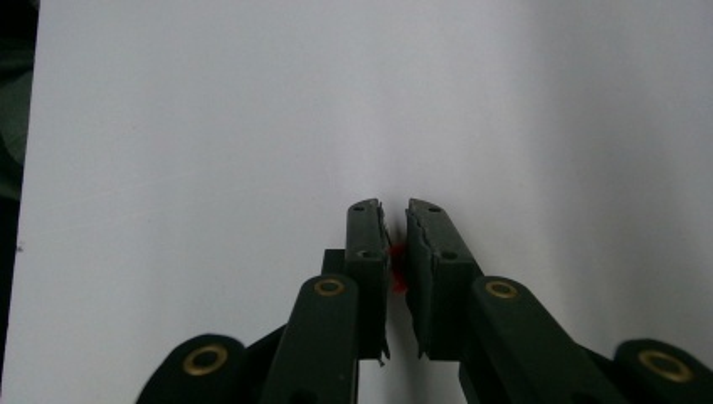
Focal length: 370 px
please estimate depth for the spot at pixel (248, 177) ~12.6 cm
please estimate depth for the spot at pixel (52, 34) ~15.4 cm
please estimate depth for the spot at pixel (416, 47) ~13.0 cm
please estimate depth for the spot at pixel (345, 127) ~12.6 cm
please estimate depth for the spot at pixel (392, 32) ~13.3 cm
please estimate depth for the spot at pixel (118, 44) ~14.9 cm
